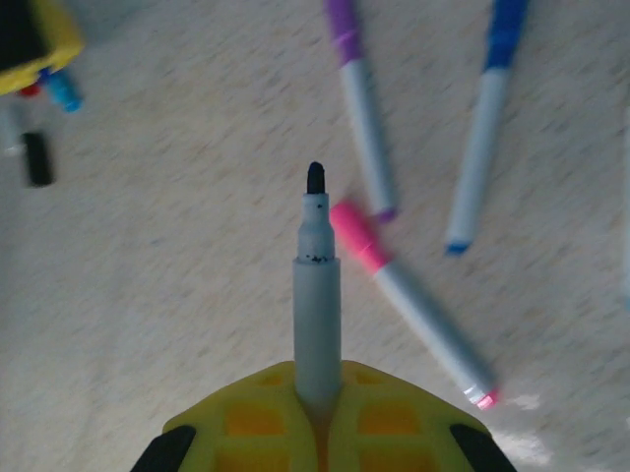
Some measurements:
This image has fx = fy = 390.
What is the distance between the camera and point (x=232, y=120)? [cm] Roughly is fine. approx. 21 cm
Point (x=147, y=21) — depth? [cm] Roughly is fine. approx. 23 cm
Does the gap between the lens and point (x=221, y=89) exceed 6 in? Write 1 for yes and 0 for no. 1
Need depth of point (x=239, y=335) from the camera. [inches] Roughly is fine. approx. 9 in
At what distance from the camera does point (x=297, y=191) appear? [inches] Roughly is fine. approx. 8 in
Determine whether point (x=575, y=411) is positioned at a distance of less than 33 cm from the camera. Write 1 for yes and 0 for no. 1
